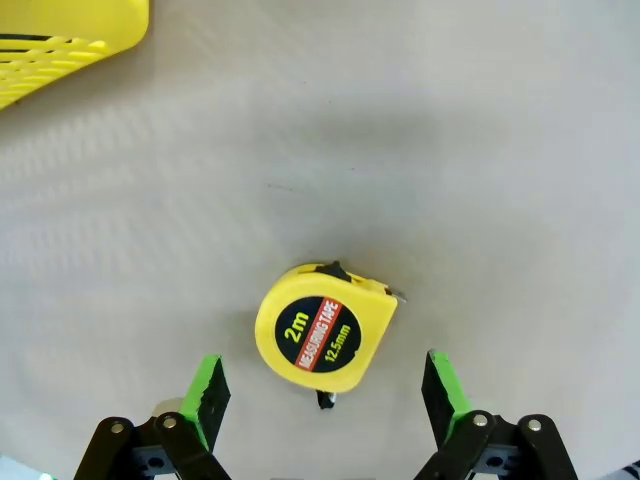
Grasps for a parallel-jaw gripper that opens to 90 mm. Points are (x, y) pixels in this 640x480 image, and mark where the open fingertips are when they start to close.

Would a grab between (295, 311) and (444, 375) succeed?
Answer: No

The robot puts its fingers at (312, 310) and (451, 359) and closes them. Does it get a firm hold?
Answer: No

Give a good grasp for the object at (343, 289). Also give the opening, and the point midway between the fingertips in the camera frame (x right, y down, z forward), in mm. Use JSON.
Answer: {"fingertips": [[244, 289], [392, 341]], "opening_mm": 78, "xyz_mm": [0, 33, 177]}

